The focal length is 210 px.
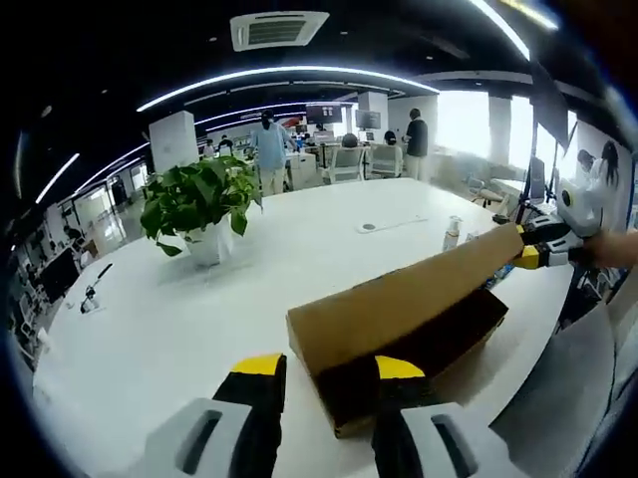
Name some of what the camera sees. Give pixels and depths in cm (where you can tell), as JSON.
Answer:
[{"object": "white pot", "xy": [206, 247], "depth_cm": 49.6}, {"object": "big white round table", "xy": [179, 329], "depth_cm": 34.1}, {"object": "brown cardboard shoe box", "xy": [399, 309]}]

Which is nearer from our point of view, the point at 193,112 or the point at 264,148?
the point at 264,148

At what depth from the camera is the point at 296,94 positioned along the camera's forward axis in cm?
462.9

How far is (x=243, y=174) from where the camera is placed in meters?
0.538

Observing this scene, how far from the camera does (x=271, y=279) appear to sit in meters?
0.470

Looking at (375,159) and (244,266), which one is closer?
(244,266)

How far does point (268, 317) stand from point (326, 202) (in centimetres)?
62.9

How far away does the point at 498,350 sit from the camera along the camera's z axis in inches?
9.94

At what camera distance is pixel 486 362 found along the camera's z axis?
241mm

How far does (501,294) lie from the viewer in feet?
1.175

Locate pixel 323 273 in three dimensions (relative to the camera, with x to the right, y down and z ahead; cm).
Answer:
(-1.2, 3.1, 47.6)

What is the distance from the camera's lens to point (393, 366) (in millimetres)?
87

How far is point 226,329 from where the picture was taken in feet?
1.143

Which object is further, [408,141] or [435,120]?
[435,120]

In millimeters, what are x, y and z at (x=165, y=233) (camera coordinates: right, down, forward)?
(-422, -68, 422)

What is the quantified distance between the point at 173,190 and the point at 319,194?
0.703 meters

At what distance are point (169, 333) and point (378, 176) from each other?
352.9 cm

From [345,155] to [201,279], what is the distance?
232.6cm
